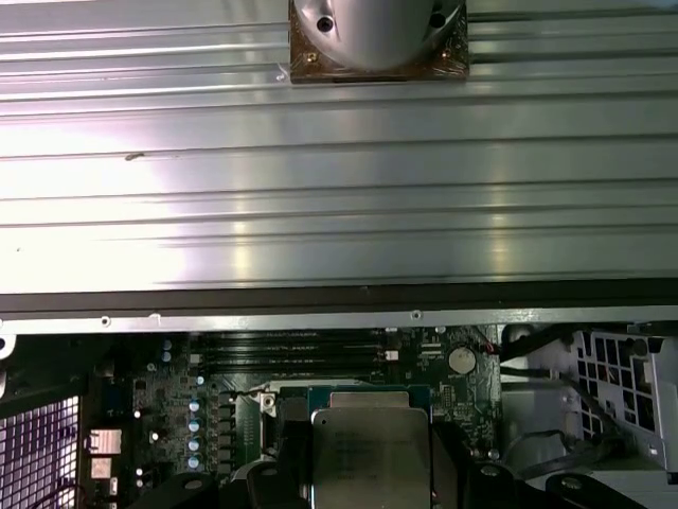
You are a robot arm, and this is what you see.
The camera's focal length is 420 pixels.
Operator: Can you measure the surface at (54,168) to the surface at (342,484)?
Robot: 39.1 centimeters
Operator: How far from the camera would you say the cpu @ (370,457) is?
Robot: 14.2 centimeters
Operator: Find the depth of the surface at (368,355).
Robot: 32.3 centimeters
